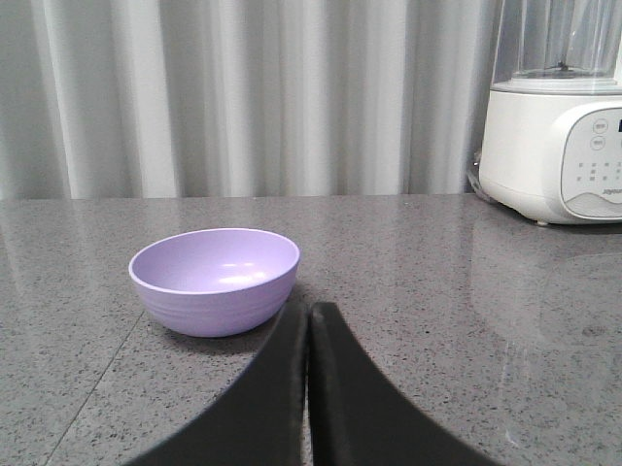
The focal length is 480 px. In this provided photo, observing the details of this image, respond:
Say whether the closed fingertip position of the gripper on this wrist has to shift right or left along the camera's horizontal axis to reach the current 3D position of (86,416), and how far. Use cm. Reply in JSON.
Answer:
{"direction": "left", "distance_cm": 13.8}

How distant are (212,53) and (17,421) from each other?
0.591 metres

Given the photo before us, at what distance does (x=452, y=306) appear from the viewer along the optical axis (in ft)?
1.409

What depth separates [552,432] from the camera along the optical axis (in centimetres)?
28.3

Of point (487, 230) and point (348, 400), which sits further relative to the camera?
point (487, 230)

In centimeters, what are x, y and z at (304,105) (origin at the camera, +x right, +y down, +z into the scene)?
(-0.8, -17.8, 76.4)

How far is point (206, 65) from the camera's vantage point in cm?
76.0

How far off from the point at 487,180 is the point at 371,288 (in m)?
0.333

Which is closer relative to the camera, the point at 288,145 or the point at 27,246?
the point at 27,246

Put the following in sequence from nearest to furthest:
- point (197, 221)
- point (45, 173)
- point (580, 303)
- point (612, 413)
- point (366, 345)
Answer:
point (612, 413), point (366, 345), point (580, 303), point (197, 221), point (45, 173)

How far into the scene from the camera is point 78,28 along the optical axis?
0.734 metres

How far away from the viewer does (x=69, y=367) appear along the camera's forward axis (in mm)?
350

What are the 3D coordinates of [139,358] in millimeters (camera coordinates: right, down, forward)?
(-126, 105, 359)

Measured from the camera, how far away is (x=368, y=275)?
0.494m

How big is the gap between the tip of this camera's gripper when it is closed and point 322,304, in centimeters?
0.9

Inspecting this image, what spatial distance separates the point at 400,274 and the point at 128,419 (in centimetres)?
29.2

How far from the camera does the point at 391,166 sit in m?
0.797

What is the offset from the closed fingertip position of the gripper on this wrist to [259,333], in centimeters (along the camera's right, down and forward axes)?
(-4.0, 6.3, 26.5)

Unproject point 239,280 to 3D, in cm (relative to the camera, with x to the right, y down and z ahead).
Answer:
(-6.5, 5.8, 44.7)

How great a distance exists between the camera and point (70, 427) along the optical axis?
292 mm

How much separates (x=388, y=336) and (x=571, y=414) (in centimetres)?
13.4

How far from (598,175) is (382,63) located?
0.349 meters

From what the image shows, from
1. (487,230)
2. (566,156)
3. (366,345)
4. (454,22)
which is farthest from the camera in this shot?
(454,22)

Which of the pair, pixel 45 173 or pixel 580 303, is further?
pixel 45 173

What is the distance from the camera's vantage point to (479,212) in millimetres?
693

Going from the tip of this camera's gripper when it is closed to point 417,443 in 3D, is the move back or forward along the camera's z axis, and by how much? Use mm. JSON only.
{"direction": "back", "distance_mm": 57}

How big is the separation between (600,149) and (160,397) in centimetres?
53.2
